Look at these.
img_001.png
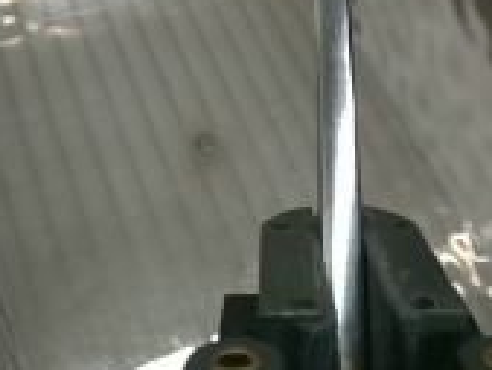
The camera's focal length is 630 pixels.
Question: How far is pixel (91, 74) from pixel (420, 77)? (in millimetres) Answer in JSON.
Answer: {"answer_mm": 117}

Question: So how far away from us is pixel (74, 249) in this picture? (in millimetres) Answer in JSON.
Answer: {"answer_mm": 200}

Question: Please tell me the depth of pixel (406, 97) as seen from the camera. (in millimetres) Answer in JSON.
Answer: {"answer_mm": 228}

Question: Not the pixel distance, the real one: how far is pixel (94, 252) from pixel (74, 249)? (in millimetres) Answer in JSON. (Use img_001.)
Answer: {"answer_mm": 6}

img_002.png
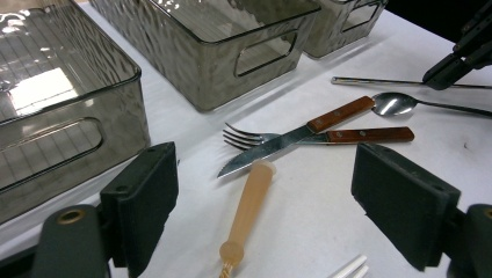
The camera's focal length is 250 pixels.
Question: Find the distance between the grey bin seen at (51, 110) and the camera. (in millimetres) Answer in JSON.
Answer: {"answer_mm": 128}

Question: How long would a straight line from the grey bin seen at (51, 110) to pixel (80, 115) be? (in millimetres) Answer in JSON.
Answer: {"answer_mm": 15}

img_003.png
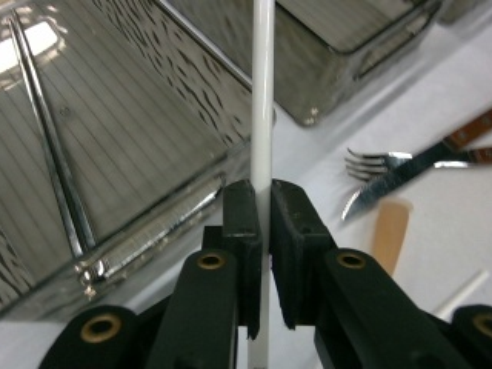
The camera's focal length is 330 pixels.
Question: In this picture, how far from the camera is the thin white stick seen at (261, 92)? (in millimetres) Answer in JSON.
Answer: {"answer_mm": 87}

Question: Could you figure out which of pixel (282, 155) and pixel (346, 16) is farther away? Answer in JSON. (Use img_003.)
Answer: {"answer": "pixel (346, 16)"}

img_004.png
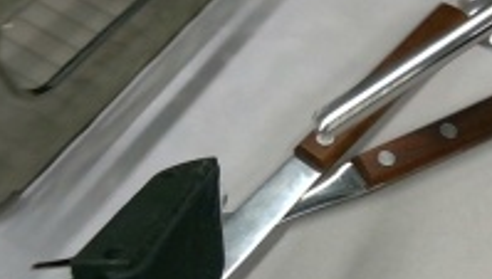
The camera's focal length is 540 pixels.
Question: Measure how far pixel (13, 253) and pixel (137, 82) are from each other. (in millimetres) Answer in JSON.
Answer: {"answer_mm": 74}

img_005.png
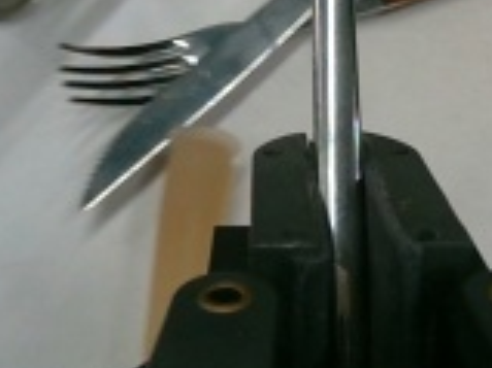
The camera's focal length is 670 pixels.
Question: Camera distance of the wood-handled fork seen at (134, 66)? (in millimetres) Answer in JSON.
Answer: {"answer_mm": 209}

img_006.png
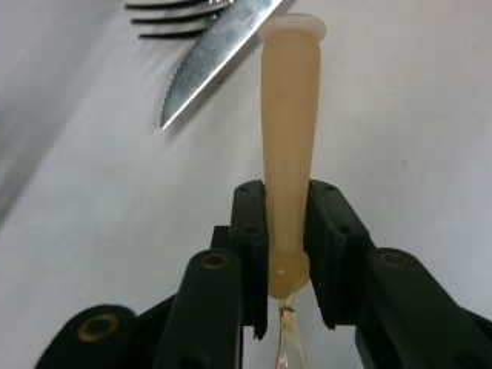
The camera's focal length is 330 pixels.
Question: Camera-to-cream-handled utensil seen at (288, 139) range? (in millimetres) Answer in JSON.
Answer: {"answer_mm": 79}

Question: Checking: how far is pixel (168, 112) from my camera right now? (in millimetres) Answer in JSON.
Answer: {"answer_mm": 126}

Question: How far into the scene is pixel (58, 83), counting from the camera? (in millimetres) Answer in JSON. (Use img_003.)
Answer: {"answer_mm": 250}

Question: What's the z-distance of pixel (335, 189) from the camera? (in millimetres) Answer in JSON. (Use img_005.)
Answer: {"answer_mm": 104}

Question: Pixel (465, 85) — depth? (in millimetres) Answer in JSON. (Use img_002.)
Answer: {"answer_mm": 361}

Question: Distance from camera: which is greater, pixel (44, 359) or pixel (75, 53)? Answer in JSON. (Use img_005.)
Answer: {"answer": "pixel (75, 53)"}

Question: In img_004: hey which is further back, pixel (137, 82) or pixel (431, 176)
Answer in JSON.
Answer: {"answer": "pixel (137, 82)"}

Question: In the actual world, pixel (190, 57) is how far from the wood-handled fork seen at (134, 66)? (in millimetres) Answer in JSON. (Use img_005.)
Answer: {"answer_mm": 18}

